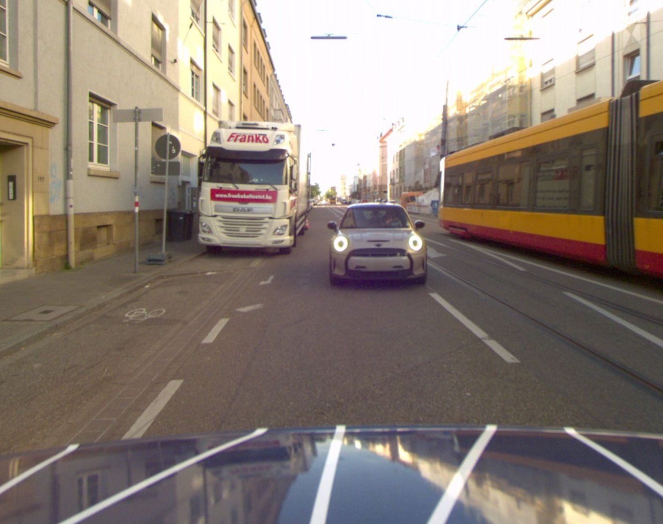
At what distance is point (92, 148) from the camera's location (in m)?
10.5

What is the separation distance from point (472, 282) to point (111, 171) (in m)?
9.13

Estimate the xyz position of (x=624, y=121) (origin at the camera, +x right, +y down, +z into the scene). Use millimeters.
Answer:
(4886, -2336, 7062)

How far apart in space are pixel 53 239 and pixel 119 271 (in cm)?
153

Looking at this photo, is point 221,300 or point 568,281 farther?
point 568,281

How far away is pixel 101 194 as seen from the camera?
1062 centimetres

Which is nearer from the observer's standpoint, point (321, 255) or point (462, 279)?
point (462, 279)

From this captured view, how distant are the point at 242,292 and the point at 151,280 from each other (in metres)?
1.98

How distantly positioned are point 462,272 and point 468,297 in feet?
7.98

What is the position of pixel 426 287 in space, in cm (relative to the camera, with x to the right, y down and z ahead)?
(167, 42, 790)

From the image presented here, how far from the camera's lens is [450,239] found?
17.8 metres

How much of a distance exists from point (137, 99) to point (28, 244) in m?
5.91

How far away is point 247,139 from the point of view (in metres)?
11.4

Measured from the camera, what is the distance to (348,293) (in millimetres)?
7977

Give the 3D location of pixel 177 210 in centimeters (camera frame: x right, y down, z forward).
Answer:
(-557, -193, 1617)

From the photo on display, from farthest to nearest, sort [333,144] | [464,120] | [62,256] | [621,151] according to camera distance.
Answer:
1. [464,120]
2. [333,144]
3. [62,256]
4. [621,151]

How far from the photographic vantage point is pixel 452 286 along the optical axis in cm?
839

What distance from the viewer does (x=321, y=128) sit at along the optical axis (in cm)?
4620

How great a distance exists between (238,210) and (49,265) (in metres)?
4.24

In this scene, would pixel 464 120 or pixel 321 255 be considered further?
pixel 464 120

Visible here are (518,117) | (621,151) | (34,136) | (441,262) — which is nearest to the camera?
(621,151)

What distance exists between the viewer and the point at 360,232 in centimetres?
953

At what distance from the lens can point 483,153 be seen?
1361 centimetres
